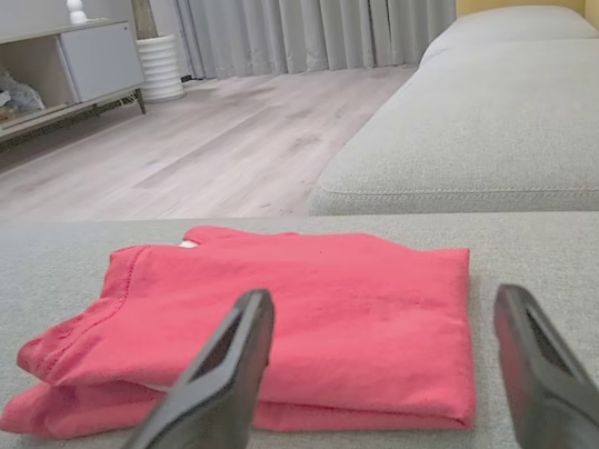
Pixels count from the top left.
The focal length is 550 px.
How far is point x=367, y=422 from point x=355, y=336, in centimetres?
Approximately 3.9 centimetres.
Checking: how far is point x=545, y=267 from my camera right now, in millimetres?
Roughly 328 millimetres from the viewpoint.
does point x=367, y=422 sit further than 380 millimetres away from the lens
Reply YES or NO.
NO
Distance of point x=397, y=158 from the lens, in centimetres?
Approximately 67.9 centimetres.
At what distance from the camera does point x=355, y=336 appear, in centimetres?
24.7 centimetres or so.
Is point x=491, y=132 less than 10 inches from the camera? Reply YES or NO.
NO
